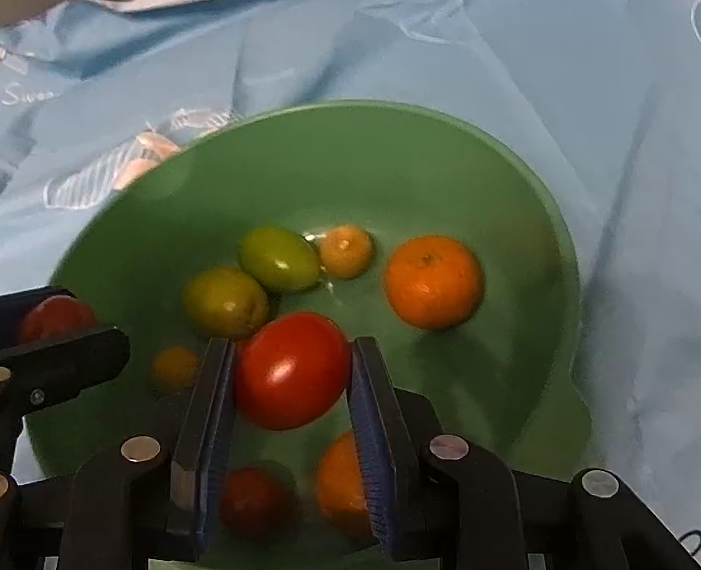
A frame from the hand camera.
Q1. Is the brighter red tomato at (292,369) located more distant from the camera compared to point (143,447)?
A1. yep

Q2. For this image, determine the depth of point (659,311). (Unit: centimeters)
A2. 21.1 centimeters

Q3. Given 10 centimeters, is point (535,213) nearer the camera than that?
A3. nope

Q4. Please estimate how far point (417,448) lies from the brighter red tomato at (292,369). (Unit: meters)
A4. 0.035 meters

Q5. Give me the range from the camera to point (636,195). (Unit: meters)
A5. 0.252 meters

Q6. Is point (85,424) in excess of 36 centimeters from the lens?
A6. nope

